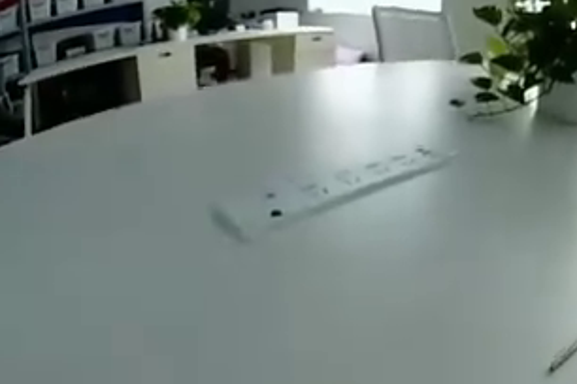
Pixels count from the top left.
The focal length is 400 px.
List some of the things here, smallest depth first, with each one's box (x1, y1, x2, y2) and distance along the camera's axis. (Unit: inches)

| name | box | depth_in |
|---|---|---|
| white power strip | [213, 147, 453, 239] | 13.3 |
| office chair | [371, 6, 458, 62] | 56.2 |
| white cabinet | [136, 41, 198, 102] | 92.4 |
| green potted plant | [153, 0, 200, 41] | 99.7 |
| white storage bin | [34, 43, 57, 68] | 136.1 |
| white storage bin | [92, 24, 117, 51] | 148.0 |
| white storage bin | [119, 23, 141, 47] | 155.0 |

